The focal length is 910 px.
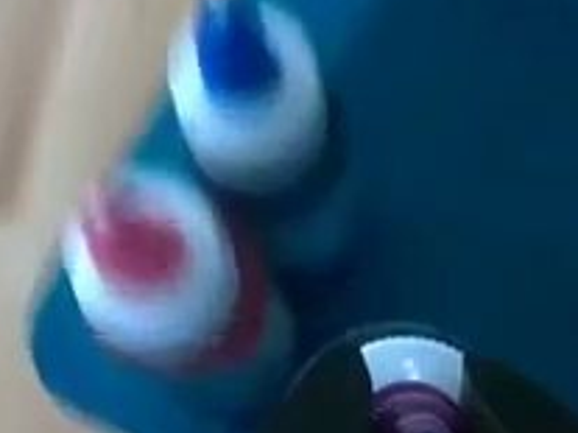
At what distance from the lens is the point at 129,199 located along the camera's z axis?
155 millimetres

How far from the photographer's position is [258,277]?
0.176 m

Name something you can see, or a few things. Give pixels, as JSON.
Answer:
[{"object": "blue-topped bottle", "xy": [241, 82]}]

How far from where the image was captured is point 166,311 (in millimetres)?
151

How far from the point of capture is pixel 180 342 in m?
0.155

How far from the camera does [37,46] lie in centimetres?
28.2

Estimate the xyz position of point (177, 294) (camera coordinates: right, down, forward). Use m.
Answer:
(-0.018, 0.013, 0.152)

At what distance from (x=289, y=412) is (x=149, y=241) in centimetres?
7.0

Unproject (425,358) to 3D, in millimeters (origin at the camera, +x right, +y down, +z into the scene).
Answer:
(16, 16, 102)

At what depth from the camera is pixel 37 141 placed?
0.272 meters

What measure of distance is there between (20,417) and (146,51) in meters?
0.112

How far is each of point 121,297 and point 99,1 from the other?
0.160m

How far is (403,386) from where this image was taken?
0.322 ft

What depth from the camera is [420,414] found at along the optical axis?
0.095m

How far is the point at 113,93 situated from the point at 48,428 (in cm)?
9.9
